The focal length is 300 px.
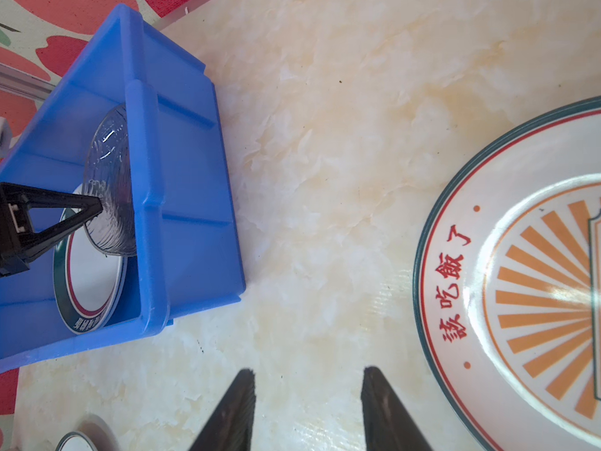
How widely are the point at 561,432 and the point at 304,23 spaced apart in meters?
0.309

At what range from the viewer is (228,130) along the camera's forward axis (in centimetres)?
30.0

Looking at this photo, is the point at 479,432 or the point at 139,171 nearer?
the point at 479,432

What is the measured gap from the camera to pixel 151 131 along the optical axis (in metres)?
0.208

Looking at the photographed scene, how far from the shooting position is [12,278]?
0.400 metres

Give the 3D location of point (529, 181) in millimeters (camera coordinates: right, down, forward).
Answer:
(122, -22, 153)

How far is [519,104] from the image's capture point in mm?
165

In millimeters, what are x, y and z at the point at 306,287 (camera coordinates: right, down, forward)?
(5, 46, 236)

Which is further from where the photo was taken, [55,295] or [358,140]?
[55,295]

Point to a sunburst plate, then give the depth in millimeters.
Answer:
(588, 293), 141 millimeters

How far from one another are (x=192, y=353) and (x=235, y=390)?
25.6 cm

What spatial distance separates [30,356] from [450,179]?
38.3cm

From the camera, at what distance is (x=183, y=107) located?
10.02 inches

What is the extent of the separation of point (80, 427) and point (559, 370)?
55.5 cm

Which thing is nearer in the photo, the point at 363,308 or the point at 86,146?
the point at 363,308

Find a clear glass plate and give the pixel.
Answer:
(112, 193)

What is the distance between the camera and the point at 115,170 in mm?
310

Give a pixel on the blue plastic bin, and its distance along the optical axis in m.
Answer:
[182, 193], 0.233 m

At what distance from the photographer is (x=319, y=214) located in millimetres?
234

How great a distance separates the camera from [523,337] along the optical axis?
0.154 metres
